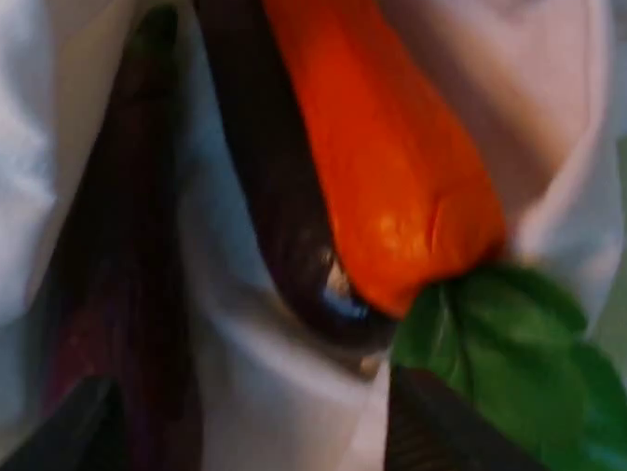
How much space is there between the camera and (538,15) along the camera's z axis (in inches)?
8.56

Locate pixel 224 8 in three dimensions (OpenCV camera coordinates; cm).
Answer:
(-2.5, -6.3, 23.4)

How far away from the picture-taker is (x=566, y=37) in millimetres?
214

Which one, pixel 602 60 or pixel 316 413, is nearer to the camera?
pixel 602 60

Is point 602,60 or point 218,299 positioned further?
point 218,299

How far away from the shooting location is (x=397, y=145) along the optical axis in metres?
0.199

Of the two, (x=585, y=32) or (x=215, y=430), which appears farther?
(x=215, y=430)

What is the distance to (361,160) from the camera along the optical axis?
0.666ft

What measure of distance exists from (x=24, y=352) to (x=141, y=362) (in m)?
0.038

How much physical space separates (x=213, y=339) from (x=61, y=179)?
81 millimetres

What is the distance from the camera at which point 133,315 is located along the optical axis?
0.743 feet

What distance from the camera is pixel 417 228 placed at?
0.636ft

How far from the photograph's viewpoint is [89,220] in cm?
23.0

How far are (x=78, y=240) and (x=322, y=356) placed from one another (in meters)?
0.080

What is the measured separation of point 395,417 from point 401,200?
8.8 centimetres

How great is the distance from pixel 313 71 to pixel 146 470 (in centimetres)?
11.3

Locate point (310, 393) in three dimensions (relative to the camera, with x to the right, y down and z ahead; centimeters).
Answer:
(-0.1, 4.7, 25.4)

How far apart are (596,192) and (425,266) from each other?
0.157 feet

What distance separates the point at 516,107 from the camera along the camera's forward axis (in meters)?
0.227

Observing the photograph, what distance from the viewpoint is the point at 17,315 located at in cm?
21.4

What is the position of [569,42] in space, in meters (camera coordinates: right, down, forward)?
(0.062, -0.047, 0.214)
